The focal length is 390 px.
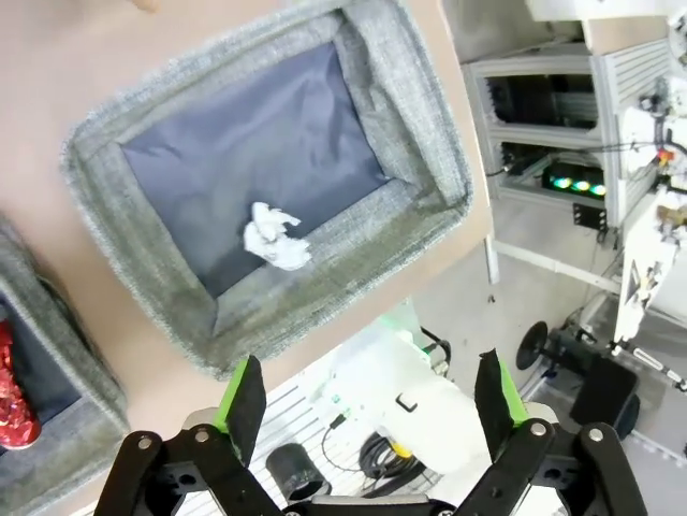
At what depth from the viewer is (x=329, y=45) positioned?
31.7 centimetres

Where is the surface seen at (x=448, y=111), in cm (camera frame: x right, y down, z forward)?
(8.6, -13.0, 30.8)

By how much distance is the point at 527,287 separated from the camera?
6.971 feet

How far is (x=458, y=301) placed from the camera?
5.932 ft

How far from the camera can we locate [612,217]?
1178 mm

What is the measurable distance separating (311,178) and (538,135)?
4.103 feet

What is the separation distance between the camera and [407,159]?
371mm

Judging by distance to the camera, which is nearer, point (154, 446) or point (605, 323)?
point (154, 446)

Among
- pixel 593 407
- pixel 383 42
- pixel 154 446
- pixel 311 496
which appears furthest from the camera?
pixel 593 407

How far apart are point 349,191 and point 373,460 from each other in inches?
24.03

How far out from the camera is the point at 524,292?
212.2cm

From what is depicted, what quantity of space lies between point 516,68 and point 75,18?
1372mm

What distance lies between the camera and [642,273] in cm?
128.1

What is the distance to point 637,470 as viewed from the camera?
5.821ft

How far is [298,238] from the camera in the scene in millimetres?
365

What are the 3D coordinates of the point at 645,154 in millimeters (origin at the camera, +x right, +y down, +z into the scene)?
(1040, -382, 1030)

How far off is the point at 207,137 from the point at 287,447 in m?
0.539

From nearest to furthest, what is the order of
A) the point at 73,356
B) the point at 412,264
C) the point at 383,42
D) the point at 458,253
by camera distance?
the point at 73,356
the point at 383,42
the point at 412,264
the point at 458,253

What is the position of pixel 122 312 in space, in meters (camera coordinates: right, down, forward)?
(-0.197, 0.042, 0.301)

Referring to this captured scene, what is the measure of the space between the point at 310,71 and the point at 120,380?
336mm

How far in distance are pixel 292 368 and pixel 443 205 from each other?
0.771ft

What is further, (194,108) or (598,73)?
(598,73)

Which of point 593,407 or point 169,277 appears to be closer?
point 169,277
